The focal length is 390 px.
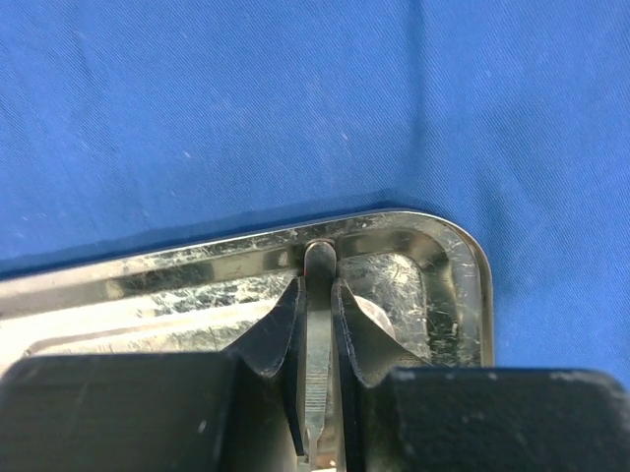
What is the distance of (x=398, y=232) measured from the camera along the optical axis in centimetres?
13.5

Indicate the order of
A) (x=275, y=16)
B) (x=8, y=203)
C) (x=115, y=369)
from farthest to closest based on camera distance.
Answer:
(x=8, y=203) > (x=275, y=16) > (x=115, y=369)

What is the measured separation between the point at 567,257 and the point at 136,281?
16.0 cm

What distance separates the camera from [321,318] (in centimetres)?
15.1

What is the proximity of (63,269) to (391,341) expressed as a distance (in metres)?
0.128

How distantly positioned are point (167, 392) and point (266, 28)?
0.108 meters

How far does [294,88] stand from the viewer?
0.117m

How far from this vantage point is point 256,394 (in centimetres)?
4.3

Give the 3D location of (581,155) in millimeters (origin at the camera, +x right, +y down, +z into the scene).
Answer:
(83, -28, 123)

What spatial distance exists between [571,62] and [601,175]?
0.039 meters

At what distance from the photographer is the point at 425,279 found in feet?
0.475

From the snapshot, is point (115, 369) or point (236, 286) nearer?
point (115, 369)

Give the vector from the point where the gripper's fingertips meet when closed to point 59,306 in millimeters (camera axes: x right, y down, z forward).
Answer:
(-103, 8, 3)

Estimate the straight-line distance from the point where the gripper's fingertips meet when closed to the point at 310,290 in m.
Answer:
0.005

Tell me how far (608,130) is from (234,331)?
14.9cm

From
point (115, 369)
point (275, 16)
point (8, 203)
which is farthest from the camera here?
point (8, 203)

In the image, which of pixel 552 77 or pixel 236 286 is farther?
pixel 236 286

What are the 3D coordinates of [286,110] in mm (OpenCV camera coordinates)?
(-11, -41, 120)

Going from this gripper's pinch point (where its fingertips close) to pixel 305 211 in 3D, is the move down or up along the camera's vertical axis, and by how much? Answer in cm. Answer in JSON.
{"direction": "up", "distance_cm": 2.8}

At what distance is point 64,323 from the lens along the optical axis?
0.157 metres

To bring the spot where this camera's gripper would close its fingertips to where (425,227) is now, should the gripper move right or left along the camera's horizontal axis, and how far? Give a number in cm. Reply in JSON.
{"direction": "right", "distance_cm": 3.7}

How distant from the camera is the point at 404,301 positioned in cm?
14.9

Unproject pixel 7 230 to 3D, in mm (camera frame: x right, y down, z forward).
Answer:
(-116, -4, 141)

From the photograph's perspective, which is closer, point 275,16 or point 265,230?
point 275,16

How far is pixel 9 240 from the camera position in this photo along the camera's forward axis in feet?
0.468

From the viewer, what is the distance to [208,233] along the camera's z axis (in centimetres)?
13.9

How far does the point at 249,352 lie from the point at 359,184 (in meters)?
0.071
